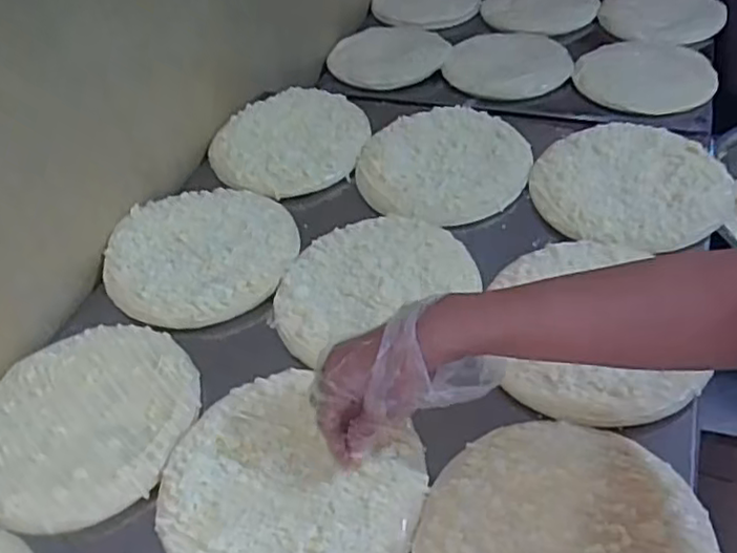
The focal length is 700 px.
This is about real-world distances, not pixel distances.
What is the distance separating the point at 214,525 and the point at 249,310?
9.11 inches

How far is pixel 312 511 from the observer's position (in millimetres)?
536

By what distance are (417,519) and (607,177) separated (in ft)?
1.393

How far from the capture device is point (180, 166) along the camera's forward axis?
0.860 m

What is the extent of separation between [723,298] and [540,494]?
20.6 centimetres

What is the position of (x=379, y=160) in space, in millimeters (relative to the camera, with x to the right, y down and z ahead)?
(13, -139, 828)

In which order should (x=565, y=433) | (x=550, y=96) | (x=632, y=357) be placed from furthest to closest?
(x=550, y=96) → (x=565, y=433) → (x=632, y=357)

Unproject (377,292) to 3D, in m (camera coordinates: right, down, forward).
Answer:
(0.009, 0.015, 0.680)

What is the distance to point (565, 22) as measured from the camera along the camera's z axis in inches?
45.81

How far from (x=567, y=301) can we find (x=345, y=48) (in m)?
0.862

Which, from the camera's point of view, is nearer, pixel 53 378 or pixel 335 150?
pixel 53 378

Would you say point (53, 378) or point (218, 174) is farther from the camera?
point (218, 174)

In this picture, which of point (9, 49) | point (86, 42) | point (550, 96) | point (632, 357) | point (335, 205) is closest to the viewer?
point (632, 357)

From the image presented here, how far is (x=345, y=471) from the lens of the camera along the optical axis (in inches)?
21.71

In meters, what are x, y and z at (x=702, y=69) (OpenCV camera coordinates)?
(0.510, -0.315, 1.044)

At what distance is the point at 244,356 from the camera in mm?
675

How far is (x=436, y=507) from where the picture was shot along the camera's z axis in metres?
0.528

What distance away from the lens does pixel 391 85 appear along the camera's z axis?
109.5 cm

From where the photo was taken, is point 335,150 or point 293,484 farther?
point 335,150

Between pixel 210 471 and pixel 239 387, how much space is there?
84 mm

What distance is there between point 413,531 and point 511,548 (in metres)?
0.075

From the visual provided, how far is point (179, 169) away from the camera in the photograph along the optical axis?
2.820 ft

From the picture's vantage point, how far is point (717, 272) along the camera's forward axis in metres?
0.396
